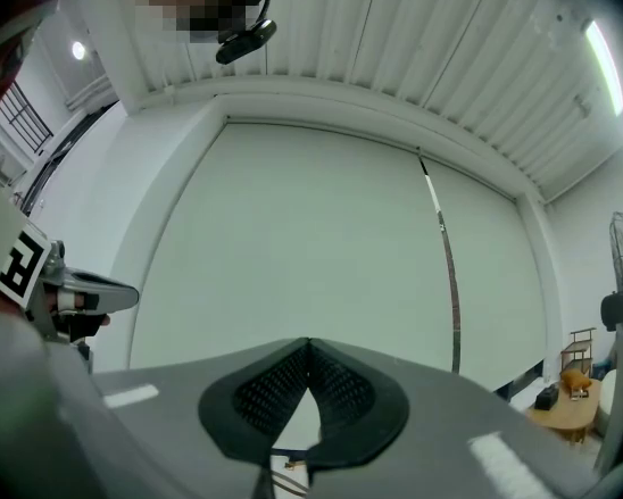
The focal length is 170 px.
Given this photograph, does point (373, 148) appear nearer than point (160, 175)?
No

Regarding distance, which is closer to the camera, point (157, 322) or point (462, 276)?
point (157, 322)

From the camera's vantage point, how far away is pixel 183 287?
673 millimetres

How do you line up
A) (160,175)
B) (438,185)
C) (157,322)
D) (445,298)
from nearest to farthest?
(157,322)
(160,175)
(445,298)
(438,185)

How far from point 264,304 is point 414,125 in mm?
1721

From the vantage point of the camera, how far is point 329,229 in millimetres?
872

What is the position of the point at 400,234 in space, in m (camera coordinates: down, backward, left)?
(-0.087, -0.920, -0.512)

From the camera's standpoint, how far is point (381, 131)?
1.226 m

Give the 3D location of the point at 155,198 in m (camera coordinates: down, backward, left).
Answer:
(-0.276, -0.694, 0.820)

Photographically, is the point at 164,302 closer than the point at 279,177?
Yes

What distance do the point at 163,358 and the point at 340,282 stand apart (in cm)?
91.2

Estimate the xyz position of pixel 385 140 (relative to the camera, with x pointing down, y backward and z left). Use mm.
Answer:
(-925, -1251, -629)

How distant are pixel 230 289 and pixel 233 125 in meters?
1.298

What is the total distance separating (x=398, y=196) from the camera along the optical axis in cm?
103.3

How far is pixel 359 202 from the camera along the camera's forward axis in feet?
3.165

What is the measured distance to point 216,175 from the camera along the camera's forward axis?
3.058 ft

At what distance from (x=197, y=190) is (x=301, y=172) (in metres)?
0.641

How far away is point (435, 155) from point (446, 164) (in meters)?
0.132

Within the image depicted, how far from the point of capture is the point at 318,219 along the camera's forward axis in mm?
886

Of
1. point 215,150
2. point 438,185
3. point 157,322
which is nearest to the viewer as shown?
point 157,322

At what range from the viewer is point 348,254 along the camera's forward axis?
83.3cm

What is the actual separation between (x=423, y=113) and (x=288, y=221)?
153.0 centimetres

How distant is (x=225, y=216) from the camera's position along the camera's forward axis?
2.725ft
